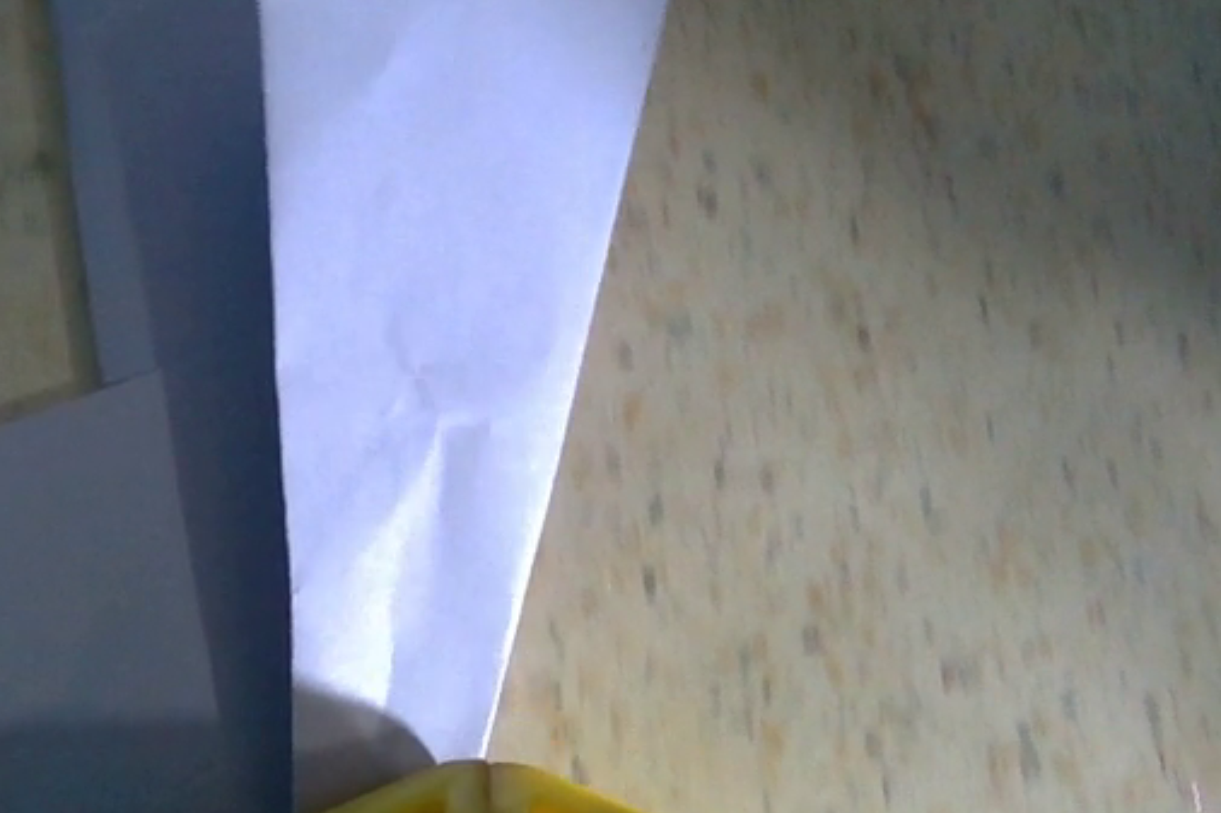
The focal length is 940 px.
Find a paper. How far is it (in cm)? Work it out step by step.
Location: (459, 51)
Opposite edges: (274, 260), (584, 333)
Apparent span = sqrt((584 - 274)^2 + (333 - 260)^2) = 318 px
Actual span ≈ 3.7 cm
Distance from the camera = focal length * actual span / apparent span = 940 * 3.7 / 318 = 10.9 cm
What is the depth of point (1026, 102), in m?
0.14
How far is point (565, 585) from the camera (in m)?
0.10
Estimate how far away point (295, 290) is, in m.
0.10
